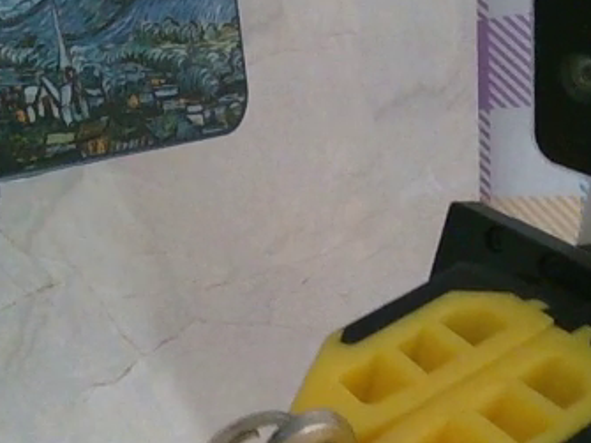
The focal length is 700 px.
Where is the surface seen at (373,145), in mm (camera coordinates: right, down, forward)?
(52, -50, 471)

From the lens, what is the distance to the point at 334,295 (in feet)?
1.412

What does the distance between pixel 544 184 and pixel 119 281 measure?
0.529m

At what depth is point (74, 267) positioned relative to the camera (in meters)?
0.264

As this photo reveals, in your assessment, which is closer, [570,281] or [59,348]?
[570,281]

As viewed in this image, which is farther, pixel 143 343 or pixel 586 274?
pixel 143 343

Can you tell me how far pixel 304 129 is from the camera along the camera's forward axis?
39.9 centimetres

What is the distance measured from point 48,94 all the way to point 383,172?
0.340 m

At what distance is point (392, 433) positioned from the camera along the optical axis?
108mm

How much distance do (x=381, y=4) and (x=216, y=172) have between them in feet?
0.698

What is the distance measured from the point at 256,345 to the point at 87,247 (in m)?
0.125

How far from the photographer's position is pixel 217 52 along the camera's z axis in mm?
218

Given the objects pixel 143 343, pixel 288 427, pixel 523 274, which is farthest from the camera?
pixel 143 343

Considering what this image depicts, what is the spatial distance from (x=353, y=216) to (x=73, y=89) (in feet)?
0.967

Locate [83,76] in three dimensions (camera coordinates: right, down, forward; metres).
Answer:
(-0.053, -0.036, 0.175)

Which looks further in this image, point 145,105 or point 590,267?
point 145,105

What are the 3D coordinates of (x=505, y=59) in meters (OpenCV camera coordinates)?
(0.210, -0.161, 0.705)

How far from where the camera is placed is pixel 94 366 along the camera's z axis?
27.3cm

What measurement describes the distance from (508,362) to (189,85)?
0.130 m

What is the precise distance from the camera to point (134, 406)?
0.290 m

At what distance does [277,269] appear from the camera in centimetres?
37.9

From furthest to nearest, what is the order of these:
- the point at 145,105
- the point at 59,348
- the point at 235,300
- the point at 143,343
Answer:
the point at 235,300 > the point at 143,343 > the point at 59,348 > the point at 145,105

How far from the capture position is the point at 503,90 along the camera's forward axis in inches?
27.94
